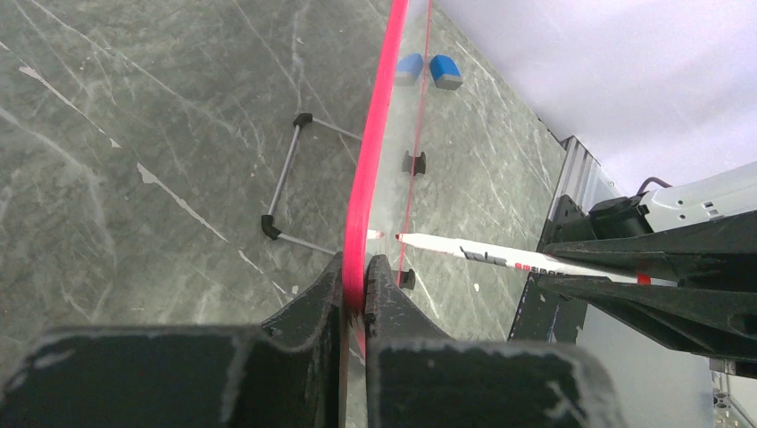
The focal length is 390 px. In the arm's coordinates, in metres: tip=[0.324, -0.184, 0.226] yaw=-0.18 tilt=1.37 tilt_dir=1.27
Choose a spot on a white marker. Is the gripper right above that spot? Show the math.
White marker: pixel (524, 260)
Going straight down, the gripper lands at: (231, 334)
Gap right in the picture ≈ 0.092 m
Gap up in the picture ≈ 0.017 m
Picture right, in the arm's axes = (cos(yaw), sin(yaw)) = (cos(-0.18), sin(-0.18)) = (0.984, -0.179)
Picture up, in the arm's axes = (-sin(yaw), cos(yaw)) = (0.179, 0.984)
Move = gap right × picture right + gap up × picture up = 0.092 × (0.984, -0.179) + 0.017 × (0.179, 0.984) = (0.094, 0.000) m
Goal = tip + move = (0.324, -0.184) + (0.094, 0.000) = (0.418, -0.184) m
Length of the move = √(0.094² + 0.000²) = 0.094 m
Lined up (within 0.02 m)? 0.094 ≥ 0.02, so no
